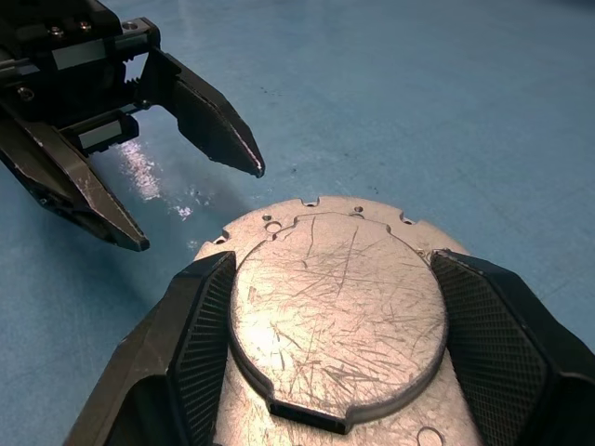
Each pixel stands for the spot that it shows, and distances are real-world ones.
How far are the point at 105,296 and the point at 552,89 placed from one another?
13.06 inches

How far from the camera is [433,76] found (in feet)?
0.95

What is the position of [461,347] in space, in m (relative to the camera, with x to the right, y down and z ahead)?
(0.039, 0.029, 0.084)

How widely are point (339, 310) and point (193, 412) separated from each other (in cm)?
3.9

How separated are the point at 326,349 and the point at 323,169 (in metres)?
0.14

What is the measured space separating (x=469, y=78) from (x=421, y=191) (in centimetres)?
15.3

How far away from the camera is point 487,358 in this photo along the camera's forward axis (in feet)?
0.24

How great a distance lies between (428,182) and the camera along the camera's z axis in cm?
20.0

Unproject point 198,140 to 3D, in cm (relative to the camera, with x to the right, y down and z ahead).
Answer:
(-4.3, -3.7, 17.1)

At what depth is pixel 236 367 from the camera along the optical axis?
0.09m

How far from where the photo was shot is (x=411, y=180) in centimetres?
20.2

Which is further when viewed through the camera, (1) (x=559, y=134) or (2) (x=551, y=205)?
(1) (x=559, y=134)

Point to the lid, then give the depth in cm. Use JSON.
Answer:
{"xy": [339, 308], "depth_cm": 9.0}

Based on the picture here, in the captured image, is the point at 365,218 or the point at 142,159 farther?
the point at 142,159

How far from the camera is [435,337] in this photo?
84 mm

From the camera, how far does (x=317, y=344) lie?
0.08m

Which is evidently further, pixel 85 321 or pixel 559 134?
pixel 559 134

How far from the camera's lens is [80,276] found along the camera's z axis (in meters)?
0.16
